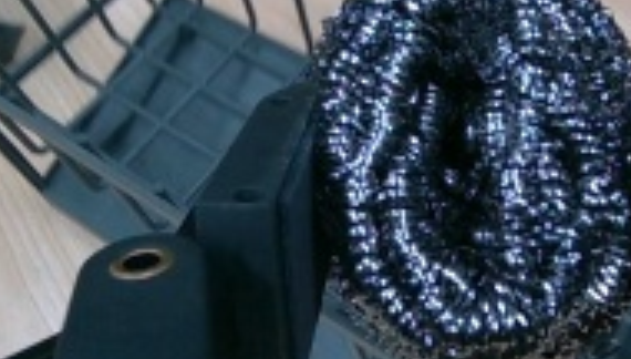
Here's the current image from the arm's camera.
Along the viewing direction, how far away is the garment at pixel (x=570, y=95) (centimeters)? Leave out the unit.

Not found.

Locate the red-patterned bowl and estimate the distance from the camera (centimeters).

Not in this picture.

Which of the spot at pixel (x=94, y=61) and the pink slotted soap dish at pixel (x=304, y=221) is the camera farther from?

Can't see any pink slotted soap dish.

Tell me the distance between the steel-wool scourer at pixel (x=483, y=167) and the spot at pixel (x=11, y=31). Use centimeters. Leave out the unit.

28.9

